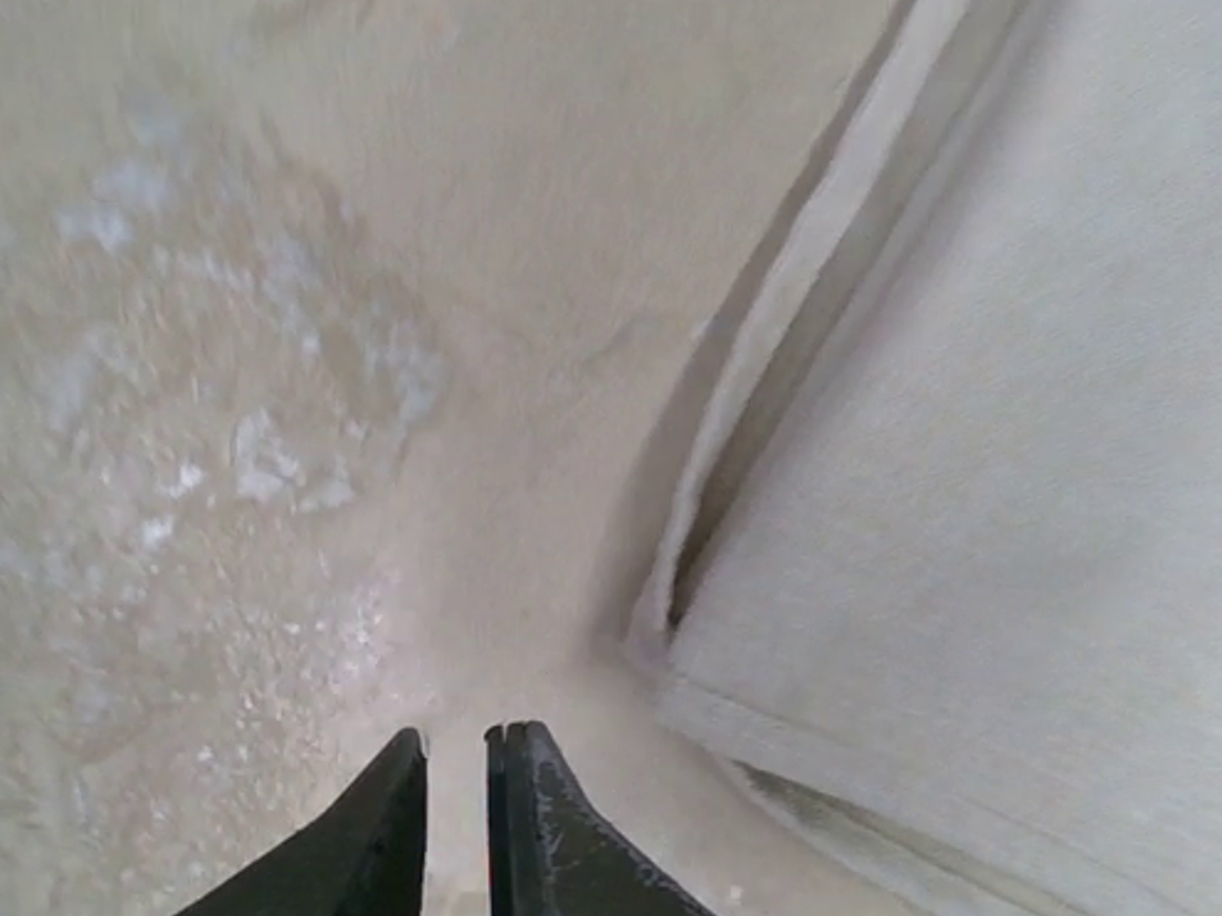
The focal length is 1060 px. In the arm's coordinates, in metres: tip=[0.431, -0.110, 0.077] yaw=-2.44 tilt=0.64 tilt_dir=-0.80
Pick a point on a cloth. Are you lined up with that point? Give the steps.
Cloth: at (1099, 611)
Going straight down, the gripper lands at: (502, 634)
Gap right in the image ~ 0.117 m
Gap up in the image ~ 0.006 m
Image right, in the arm's axes = (cos(yaw), sin(yaw)) = (cos(-2.44), sin(-2.44)) = (-0.764, -0.645)
Image up, in the arm's axes = (-sin(yaw), cos(yaw)) = (0.645, -0.764)
Move = gap right * image right + gap up * image up = 0.117 * (-0.764, -0.645) + 0.006 * (0.645, -0.764) = (-0.086, -0.080) m
New position = tip + move = (0.431, -0.110) + (-0.086, -0.080) = (0.345, -0.190) m
Length of the move = sqrt((-0.086)**2 + (-0.080)**2) = 0.117 m
Lined up (within 0.02 m)? 0.117 >= 0.02, so no
